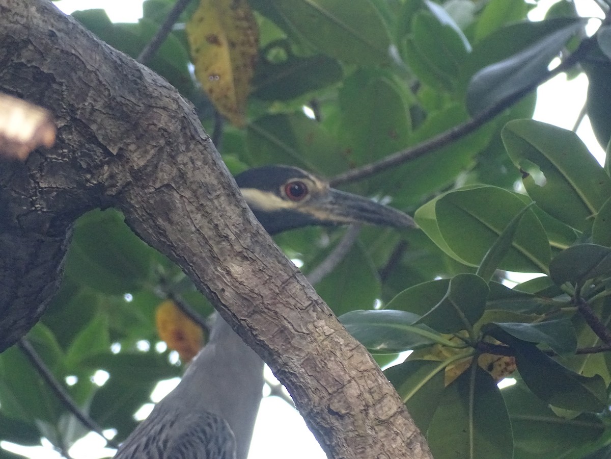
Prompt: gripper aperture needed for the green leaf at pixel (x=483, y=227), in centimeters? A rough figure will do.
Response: Approx. 5 centimeters.

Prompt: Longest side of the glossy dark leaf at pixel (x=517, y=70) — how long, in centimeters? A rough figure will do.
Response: Approx. 10 centimeters.

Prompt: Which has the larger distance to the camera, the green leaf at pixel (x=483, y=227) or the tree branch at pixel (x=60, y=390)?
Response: The tree branch.

